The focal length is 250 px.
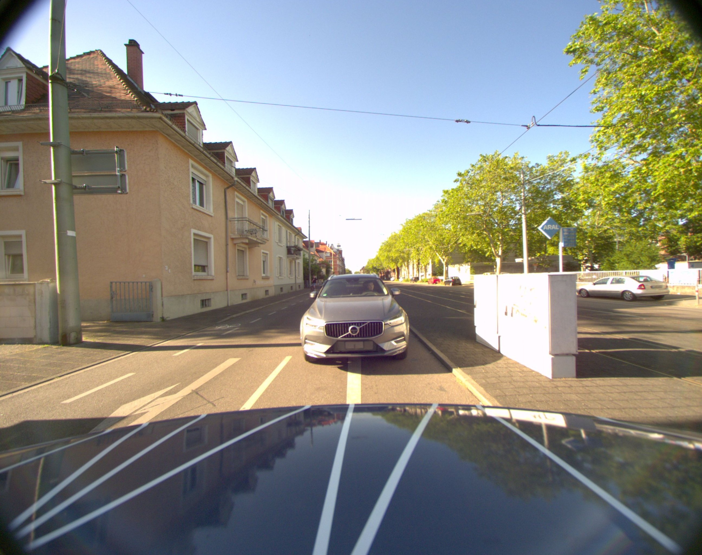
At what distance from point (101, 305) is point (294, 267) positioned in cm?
2055

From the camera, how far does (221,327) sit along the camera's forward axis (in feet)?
30.1

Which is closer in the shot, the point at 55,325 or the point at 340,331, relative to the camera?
the point at 340,331

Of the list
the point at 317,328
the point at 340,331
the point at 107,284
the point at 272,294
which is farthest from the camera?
the point at 272,294

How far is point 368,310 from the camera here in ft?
14.9

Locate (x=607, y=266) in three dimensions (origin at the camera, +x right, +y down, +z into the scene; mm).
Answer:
(26002, -1429, 25076)

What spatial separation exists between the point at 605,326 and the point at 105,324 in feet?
53.8

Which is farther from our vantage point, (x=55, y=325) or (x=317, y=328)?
(x=55, y=325)

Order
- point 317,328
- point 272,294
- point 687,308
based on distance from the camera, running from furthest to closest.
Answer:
point 272,294 > point 687,308 > point 317,328

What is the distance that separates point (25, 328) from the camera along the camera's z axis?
5801 millimetres

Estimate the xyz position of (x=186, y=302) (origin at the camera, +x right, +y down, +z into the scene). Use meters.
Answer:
(-7.11, 0.96, 10.56)

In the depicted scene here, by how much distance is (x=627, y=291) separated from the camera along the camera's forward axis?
45.9ft

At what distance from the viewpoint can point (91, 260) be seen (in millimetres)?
9169

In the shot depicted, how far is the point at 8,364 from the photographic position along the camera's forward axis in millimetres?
4994

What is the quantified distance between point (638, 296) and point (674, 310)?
326 centimetres

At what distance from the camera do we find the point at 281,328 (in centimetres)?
866

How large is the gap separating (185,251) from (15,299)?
520 cm

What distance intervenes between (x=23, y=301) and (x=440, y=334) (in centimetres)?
1013

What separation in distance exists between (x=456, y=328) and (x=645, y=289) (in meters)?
14.0

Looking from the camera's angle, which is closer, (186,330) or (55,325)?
(55,325)

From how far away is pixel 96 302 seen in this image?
9.25 meters

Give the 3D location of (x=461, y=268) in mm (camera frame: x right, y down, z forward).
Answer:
(21002, -2159, 47245)

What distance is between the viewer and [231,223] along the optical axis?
14.6 m
